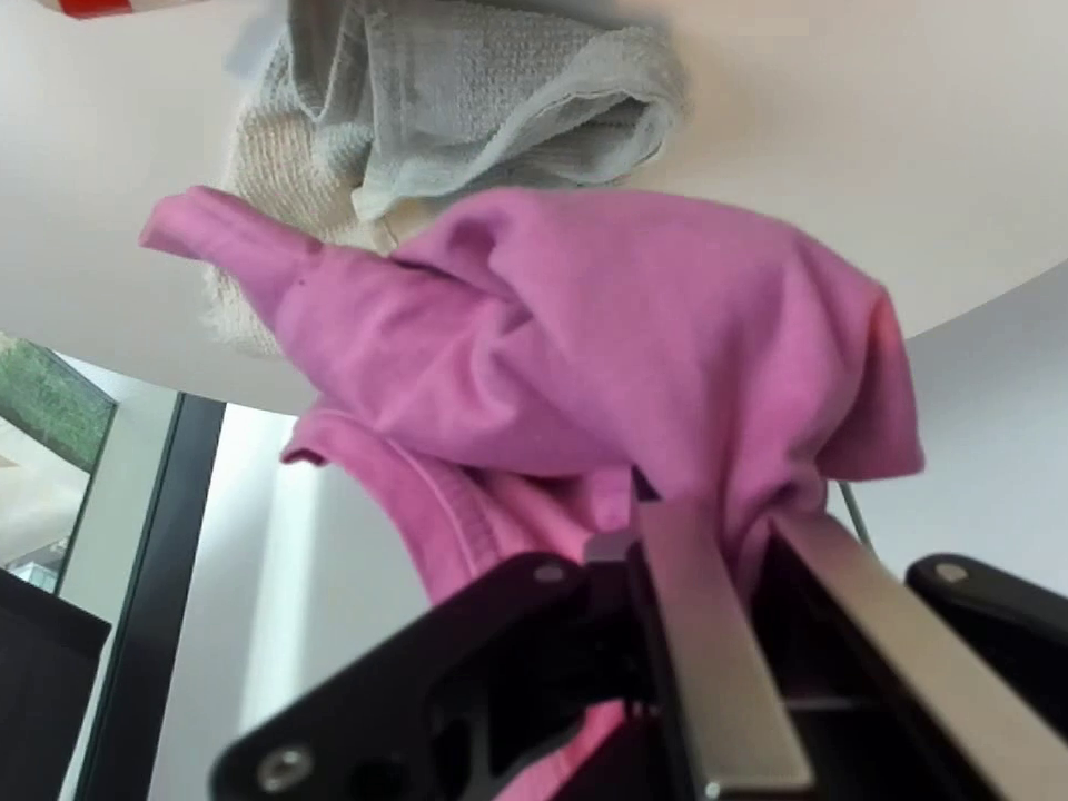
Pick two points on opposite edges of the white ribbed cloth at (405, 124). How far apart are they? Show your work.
Physical size ≈ 20.5 cm
Edge pixels: (247, 102), (647, 159)
Size in pixels = √((647 − 247)² + (159 − 102)²) = 404 px
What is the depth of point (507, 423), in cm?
15.3
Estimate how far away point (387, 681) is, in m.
0.092
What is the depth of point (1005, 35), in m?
0.426
